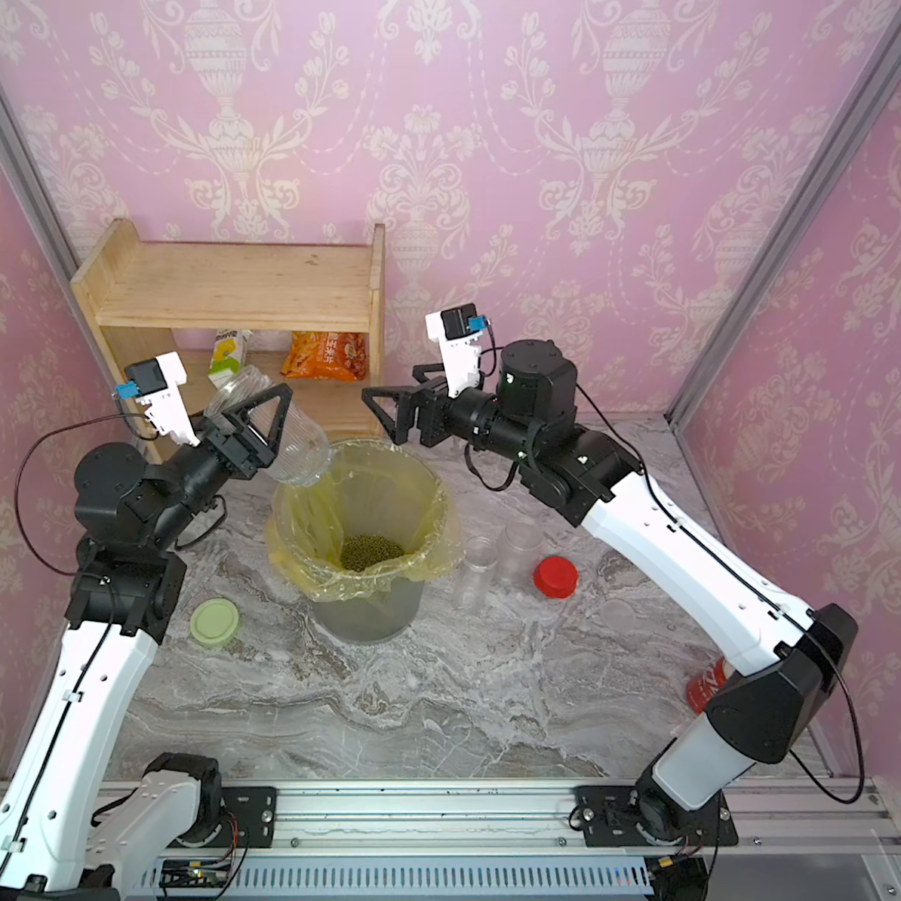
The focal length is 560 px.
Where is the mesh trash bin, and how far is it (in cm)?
(382, 613), 82.1 cm
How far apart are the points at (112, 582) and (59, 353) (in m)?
0.649
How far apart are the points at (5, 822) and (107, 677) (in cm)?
10.7
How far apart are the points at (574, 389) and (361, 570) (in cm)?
32.8
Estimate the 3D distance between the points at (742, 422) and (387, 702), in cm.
83.2
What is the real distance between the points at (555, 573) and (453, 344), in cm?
53.5
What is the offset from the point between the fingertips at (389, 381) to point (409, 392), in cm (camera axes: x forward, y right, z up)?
-10.1, 1.8, -2.8
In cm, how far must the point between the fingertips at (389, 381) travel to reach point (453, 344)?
11.3
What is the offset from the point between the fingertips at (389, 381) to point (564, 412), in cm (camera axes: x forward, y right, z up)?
-15.2, 16.1, -5.3
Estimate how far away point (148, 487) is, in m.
0.469
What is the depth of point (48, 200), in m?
0.886
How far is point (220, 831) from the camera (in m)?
0.733
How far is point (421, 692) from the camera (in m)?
0.863
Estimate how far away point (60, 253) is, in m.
0.936
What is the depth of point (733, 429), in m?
1.084
